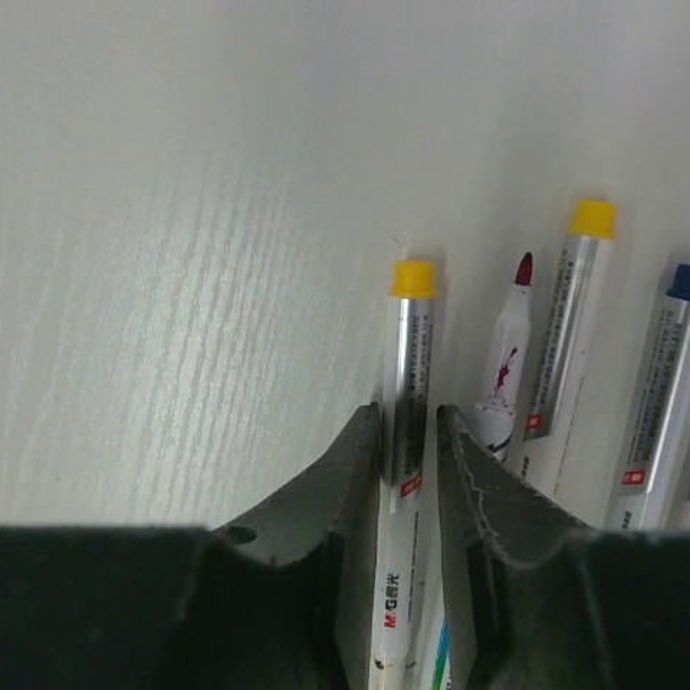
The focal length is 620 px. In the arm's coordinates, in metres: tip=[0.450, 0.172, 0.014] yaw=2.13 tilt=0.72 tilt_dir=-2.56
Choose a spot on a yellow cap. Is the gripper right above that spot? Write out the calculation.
Yellow cap: at (411, 272)
Spot straight below the gripper: (408, 417)
Gap right in the picture ≈ 0.001 m
Gap up in the picture ≈ 0.035 m
Picture right, in the arm's axes = (cos(yaw), sin(yaw)) = (cos(2.13), sin(2.13)) = (-0.531, 0.848)
Picture up, in the arm's axes = (-sin(yaw), cos(yaw)) = (-0.848, -0.531)
Move = gap right * picture right + gap up * picture up = 0.001 * (-0.531, 0.848) + 0.035 * (-0.848, -0.531) = (-0.030, -0.018) m
Goal = tip + move = (0.450, 0.172) + (-0.030, -0.018) = (0.420, 0.154) m
Distance to move = sqrt((-0.030)^2 + (-0.018)^2) = 0.035 m
Lined up (within 0.02 m)? 0.035 >= 0.02, so no
